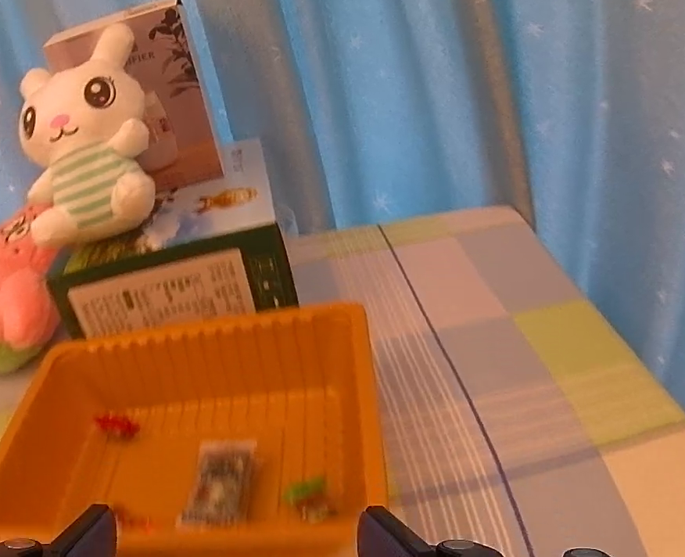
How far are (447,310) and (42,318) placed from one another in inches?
14.92

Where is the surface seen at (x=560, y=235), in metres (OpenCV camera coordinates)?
(0.309, -0.069, 0.792)

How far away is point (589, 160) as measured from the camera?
0.738 m

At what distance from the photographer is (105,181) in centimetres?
44.3

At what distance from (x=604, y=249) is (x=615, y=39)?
0.303m

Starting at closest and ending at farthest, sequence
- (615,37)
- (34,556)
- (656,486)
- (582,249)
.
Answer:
(34,556), (656,486), (615,37), (582,249)

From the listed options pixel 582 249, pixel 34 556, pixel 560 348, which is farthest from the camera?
pixel 582 249

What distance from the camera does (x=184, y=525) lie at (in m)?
0.334

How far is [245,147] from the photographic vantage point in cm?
64.9

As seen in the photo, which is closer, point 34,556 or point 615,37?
point 34,556

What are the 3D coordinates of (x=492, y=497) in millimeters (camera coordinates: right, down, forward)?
(102, 138, 357)

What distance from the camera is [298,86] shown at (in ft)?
2.169

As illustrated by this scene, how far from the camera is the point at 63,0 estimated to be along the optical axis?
2.154 ft

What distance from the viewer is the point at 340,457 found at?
0.397 m

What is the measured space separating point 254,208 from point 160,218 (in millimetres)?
87

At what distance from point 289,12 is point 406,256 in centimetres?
31.2

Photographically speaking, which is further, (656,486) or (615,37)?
(615,37)

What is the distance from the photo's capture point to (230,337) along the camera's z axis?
44.7 centimetres

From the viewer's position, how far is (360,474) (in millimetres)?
324

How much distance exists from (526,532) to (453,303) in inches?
10.05

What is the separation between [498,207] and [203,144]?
36.6cm

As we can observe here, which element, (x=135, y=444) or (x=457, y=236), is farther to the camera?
(x=457, y=236)

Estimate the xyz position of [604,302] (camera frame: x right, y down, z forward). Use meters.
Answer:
(0.404, 0.022, 0.839)
